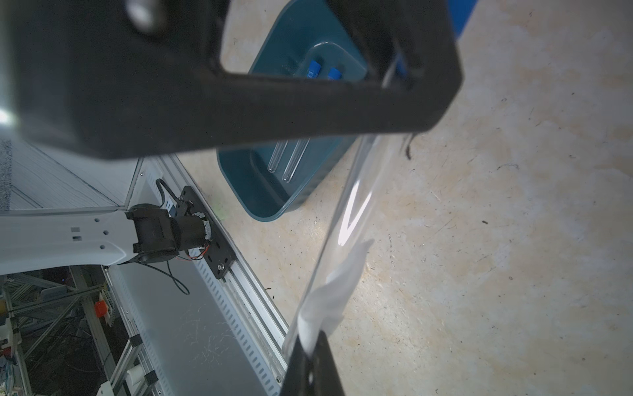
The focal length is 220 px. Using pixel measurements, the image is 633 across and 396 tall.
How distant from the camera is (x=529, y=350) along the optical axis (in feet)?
0.718

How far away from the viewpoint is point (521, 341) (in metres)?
0.221

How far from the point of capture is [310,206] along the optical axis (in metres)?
0.334

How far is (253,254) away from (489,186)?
0.352 meters

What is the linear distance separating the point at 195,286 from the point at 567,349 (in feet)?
1.880

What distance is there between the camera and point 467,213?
0.237m

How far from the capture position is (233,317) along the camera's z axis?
43.5cm

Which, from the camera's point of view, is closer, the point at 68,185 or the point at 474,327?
the point at 474,327

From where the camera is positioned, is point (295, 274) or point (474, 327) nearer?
point (474, 327)

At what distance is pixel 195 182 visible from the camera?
47.5cm

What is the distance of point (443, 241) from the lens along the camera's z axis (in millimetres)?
250

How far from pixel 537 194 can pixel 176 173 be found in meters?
0.599

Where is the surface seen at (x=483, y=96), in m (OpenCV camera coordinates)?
(0.174, -0.107, 0.224)

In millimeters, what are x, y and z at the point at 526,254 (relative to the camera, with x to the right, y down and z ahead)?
(208, 40, 216)

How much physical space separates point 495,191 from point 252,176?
1.044ft

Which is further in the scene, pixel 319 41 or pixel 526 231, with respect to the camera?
pixel 319 41

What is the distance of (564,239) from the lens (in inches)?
7.94
